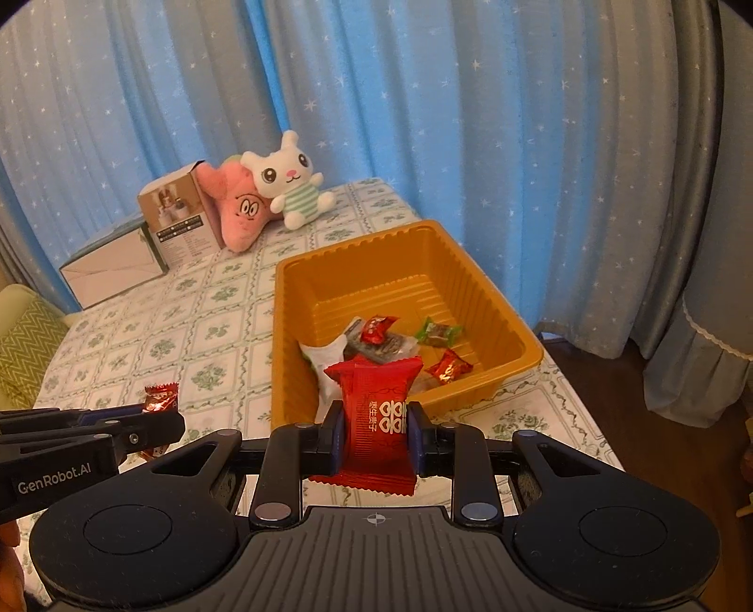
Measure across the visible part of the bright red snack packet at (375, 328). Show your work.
True size ~ 3.1 cm
Endpoints: (368, 343), (383, 316)
Size in pixels = sqrt((383 - 368)**2 + (343 - 316)**2) = 31 px
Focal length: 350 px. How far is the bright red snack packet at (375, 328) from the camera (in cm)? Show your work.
Distance from the camera = focal length * true size / size in pixels = 350 * 3.1 / 31 = 35.0 cm
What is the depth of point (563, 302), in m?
1.144
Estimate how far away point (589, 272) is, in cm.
101.0
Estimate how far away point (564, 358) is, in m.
1.209
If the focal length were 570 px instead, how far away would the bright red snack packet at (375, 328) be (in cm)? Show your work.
Distance from the camera = focal length * true size / size in pixels = 570 * 3.1 / 31 = 57.0 cm
